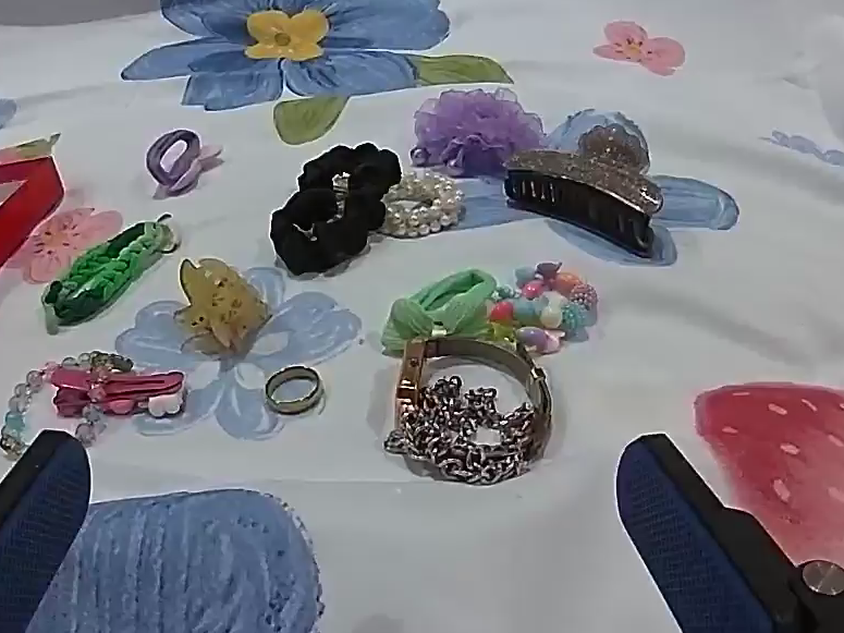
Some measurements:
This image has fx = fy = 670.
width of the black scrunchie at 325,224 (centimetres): 4.7
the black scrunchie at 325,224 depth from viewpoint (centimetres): 32.9
